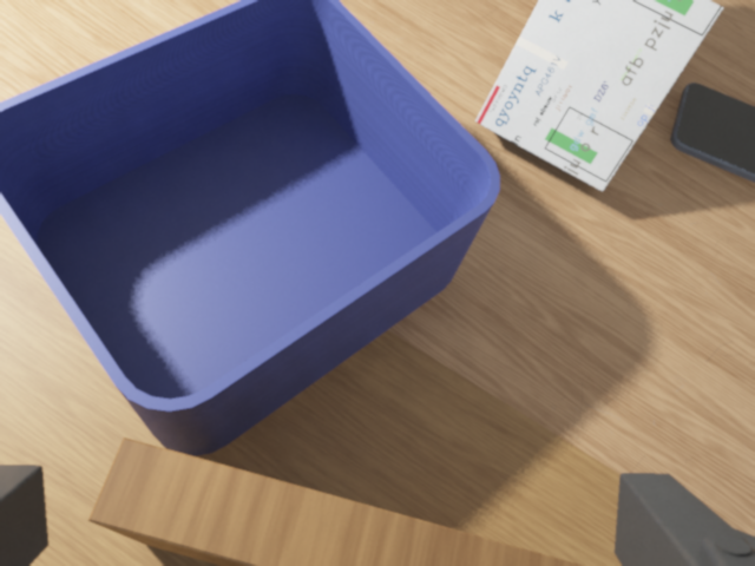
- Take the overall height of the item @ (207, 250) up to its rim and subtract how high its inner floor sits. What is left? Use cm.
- 9.6cm.
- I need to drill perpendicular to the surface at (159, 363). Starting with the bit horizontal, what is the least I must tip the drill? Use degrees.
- 90 degrees.
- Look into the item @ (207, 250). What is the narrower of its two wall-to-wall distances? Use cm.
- 18.9cm.
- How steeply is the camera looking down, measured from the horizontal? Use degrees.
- 63 degrees.
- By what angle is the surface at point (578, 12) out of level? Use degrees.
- 53 degrees.
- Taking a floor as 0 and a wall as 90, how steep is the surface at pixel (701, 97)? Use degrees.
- 0 degrees.
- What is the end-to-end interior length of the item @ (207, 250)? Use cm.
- 22.2cm.
